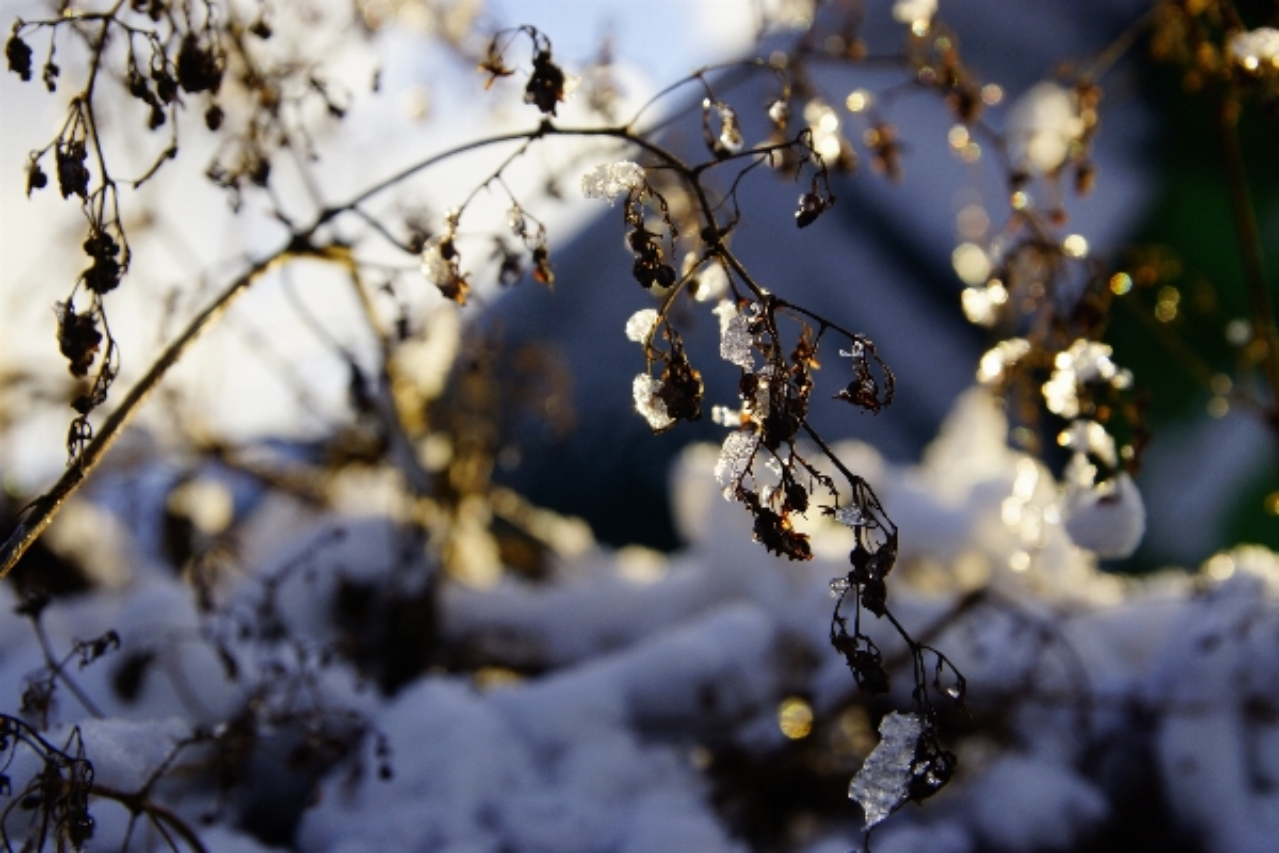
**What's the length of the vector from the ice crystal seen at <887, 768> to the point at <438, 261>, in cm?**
9.0 cm

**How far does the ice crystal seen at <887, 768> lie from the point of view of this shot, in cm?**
19.6 cm

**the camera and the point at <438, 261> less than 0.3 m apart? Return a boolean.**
true

